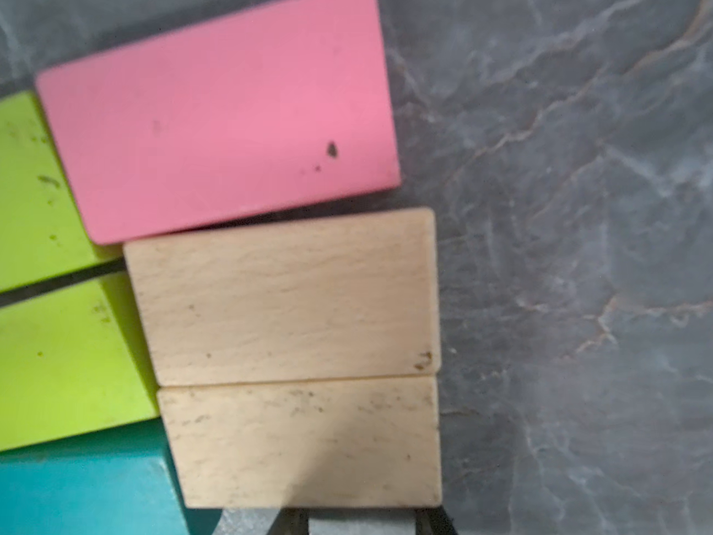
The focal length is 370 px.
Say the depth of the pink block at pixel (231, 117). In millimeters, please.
About 63 millimeters.
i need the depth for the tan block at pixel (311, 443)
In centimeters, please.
About 7.8 centimeters.
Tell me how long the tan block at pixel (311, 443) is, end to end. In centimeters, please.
About 5.9 centimeters.
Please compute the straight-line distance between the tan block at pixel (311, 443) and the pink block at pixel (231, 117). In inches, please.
About 2.3 inches.
